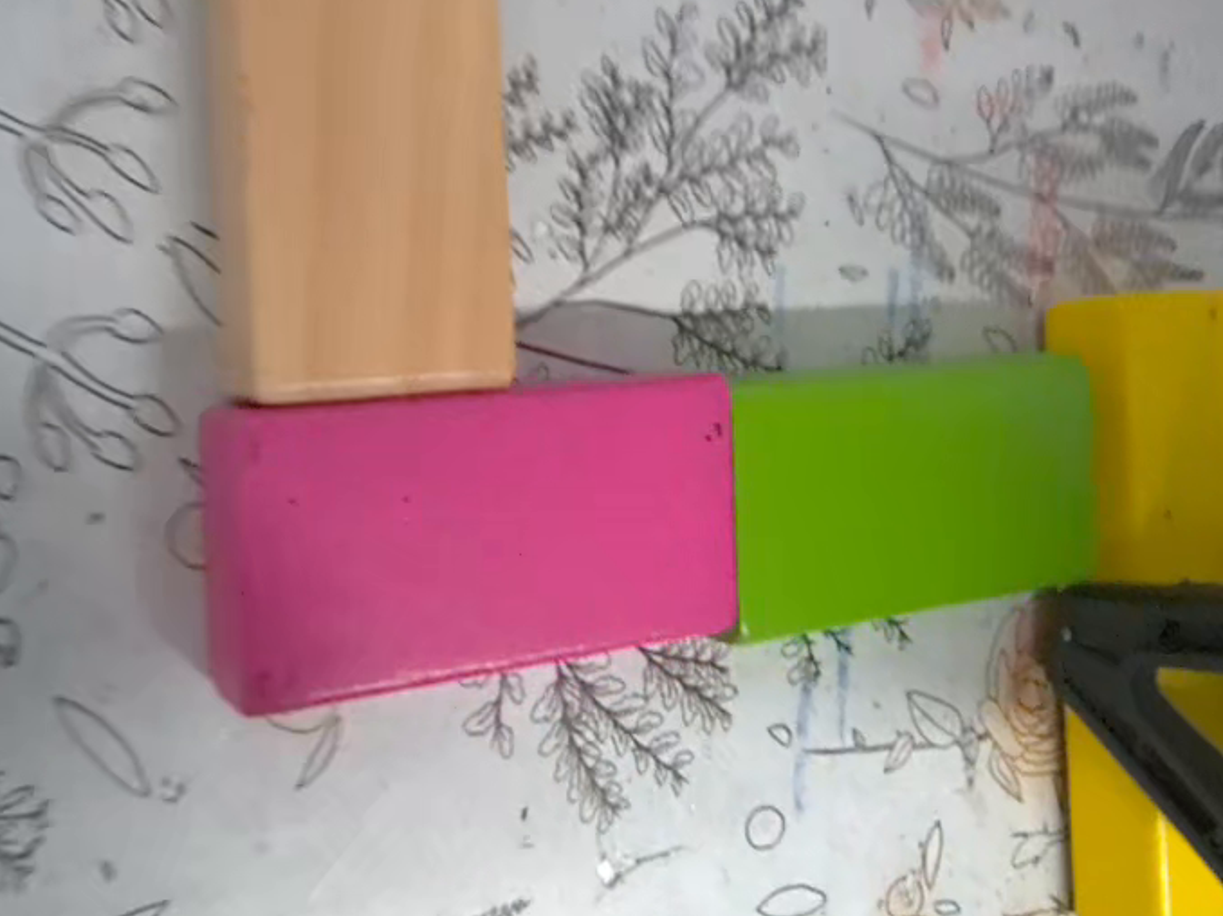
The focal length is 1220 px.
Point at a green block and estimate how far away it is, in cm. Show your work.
Pixel: (910, 475)
Endpoints: (900, 366), (919, 611)
Apparent span = √((919 - 900)² + (611 - 366)²) = 246 px
Physical span ≈ 2.9 cm
Depth = focal length × physical span / apparent span = 1220 × 2.9 / 246 = 14.4 cm
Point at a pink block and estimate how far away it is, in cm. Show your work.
Pixel: (511, 527)
Endpoints: (461, 395), (478, 674)
Apparent span = √((478 - 461)² + (674 - 395)²) = 280 px
Physical span ≈ 2.8 cm
Depth = focal length × physical span / apparent span = 1220 × 2.8 / 280 = 12.2 cm
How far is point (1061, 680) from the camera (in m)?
0.18
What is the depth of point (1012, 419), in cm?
16.2
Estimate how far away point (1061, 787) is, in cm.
18.4
